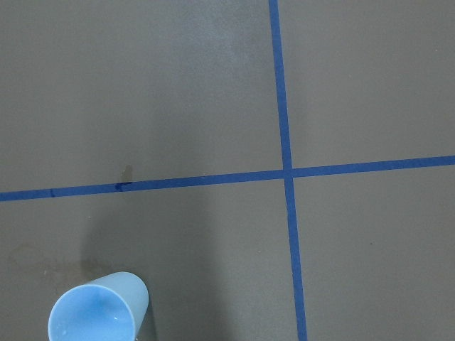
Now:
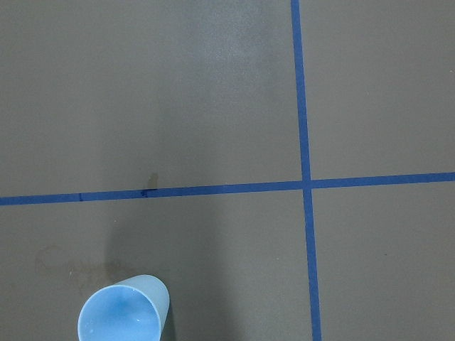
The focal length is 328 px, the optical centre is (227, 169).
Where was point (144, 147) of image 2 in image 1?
[117, 139]
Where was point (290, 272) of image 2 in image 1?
[273, 264]
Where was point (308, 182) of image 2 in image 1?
[289, 170]
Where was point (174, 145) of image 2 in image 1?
[148, 135]
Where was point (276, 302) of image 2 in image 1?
[259, 295]
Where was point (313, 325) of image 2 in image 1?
[297, 318]
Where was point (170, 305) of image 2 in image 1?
[150, 302]
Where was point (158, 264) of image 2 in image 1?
[135, 260]
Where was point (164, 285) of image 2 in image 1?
[142, 281]
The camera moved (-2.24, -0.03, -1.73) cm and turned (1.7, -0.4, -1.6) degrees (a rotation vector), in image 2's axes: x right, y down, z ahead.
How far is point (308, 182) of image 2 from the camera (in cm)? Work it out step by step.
In image 1: (289, 170)
Lens distortion: small
With the camera's turn undone = (289, 170) rotated by (-1.7, 0.4, 1.6) degrees = (291, 182)
Shift in x = 291 - 308 = -17 px
Pixels from centre = 291 - 227 = 64 px
Depth = (focal length · move right - pixels from centre · move ahead) / shift = (328 · (-2.24) - 64 · (-1.73)) / (-17) = (-734.72 - (-110.72)) / (-17) = -624 / (-17) = 36.7 cm
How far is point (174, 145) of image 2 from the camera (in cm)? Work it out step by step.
In image 1: (148, 135)
Lens distortion: small
With the camera's turn undone = (148, 135) rotated by (-1.7, 0.4, 1.6) degrees = (151, 143)
Shift in x = 151 - 174 = -23 px
Pixels from centre = 151 - 227 = -76 px
Depth = (focal length · move right - pixels from centre · move ahead) / shift = (328 · (-2.24) - (-76) · (-1.73)) / (-23) = (-734.72 - 131.48) / (-23) = -866.2 / (-23) = 37.7 cm
